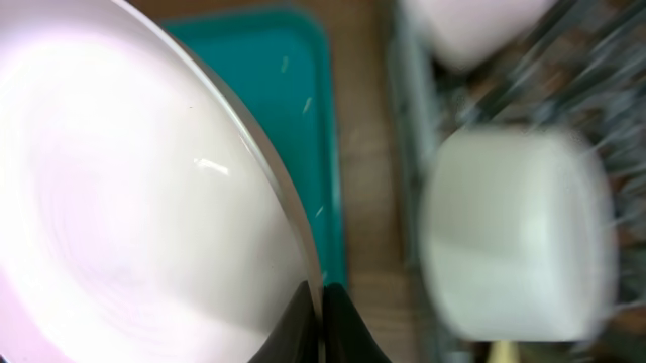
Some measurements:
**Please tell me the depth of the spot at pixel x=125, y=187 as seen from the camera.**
The camera is 111 millimeters from the spot at pixel x=125, y=187.

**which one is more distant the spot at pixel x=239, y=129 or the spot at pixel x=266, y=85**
the spot at pixel x=266, y=85

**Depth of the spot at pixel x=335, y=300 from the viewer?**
About 79 millimeters.

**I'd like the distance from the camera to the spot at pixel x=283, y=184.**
92 millimeters.

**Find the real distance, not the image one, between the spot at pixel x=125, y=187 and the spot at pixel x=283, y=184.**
59 millimeters or so.

